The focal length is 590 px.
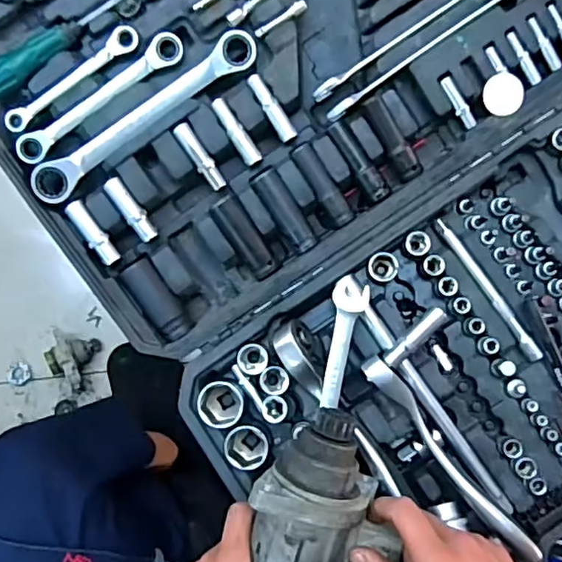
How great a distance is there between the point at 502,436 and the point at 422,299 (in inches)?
5.51

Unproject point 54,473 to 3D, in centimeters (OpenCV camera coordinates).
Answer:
(-33.3, 28.6, 84.0)

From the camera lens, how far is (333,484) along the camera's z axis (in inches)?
16.63

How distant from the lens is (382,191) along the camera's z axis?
0.531 meters

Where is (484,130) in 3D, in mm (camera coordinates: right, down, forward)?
(179, -130, 527)

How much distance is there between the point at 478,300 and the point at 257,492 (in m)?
0.256

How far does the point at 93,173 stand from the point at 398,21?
0.300 metres

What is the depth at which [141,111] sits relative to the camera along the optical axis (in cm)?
52.1

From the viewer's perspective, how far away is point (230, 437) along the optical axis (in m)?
0.533

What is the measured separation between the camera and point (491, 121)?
53.1 cm

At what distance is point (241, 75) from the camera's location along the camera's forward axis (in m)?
0.527

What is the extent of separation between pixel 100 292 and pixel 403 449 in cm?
30.9

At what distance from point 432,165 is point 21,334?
123.2 centimetres

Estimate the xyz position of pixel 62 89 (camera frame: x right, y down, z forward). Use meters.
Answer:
(-0.190, -0.164, 0.518)

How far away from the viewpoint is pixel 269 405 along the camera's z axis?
51.7 cm

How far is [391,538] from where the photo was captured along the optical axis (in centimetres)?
44.8

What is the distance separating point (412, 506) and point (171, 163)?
0.347 metres

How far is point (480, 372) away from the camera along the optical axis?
52.1 cm
